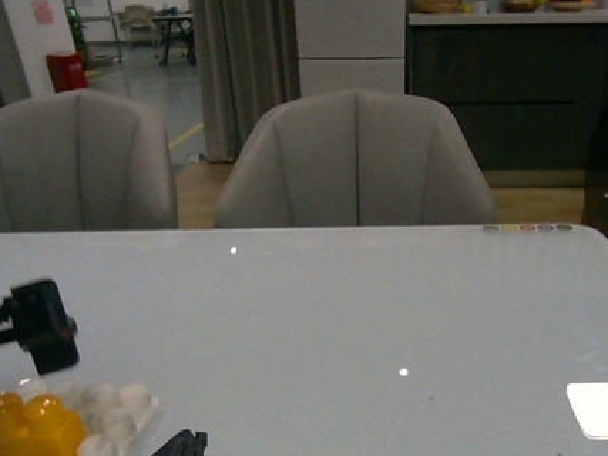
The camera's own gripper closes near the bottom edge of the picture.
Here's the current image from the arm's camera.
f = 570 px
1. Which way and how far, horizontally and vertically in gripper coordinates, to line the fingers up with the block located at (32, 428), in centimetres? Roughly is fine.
left by 25 centimeters / down by 21 centimeters
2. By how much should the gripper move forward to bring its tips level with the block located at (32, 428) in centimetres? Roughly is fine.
24 centimeters
